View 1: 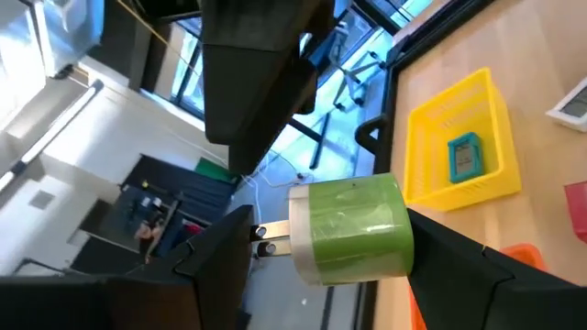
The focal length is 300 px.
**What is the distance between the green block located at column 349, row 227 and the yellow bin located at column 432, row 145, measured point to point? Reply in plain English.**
The distance from the green block located at column 349, row 227 to the yellow bin located at column 432, row 145 is 374 mm.

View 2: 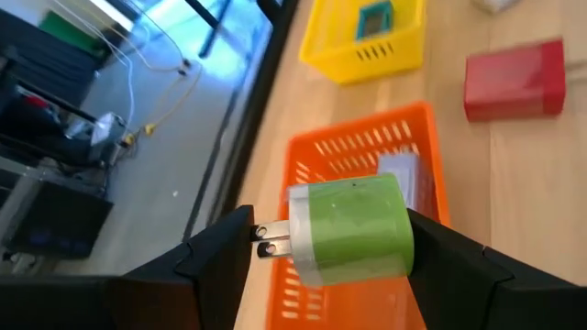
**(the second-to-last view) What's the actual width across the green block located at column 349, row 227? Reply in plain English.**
The green block located at column 349, row 227 measures 32 mm across.

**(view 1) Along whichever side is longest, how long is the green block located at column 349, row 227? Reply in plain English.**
The overall length of the green block located at column 349, row 227 works out to 45 mm.

